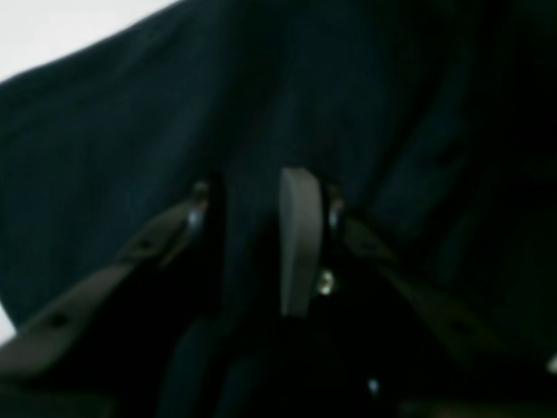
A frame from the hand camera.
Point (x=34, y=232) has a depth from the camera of 160 mm.
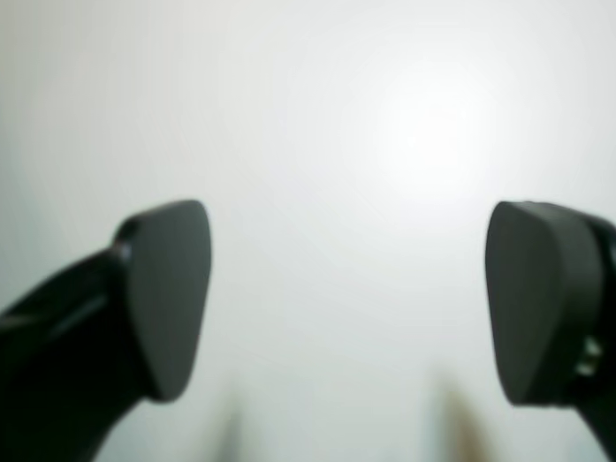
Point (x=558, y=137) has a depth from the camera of 191 mm.
